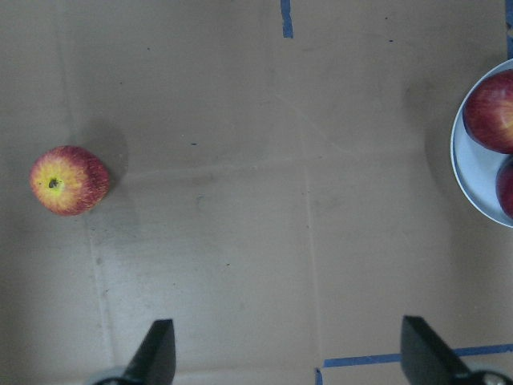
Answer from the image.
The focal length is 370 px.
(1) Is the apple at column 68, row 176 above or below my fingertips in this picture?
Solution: above
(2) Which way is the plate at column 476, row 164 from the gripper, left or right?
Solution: right
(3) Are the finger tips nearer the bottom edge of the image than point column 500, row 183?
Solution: yes
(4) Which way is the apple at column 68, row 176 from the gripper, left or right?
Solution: left
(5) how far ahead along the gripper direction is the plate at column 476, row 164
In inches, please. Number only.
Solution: 9.8
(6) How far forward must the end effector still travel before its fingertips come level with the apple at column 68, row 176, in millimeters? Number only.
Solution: 201
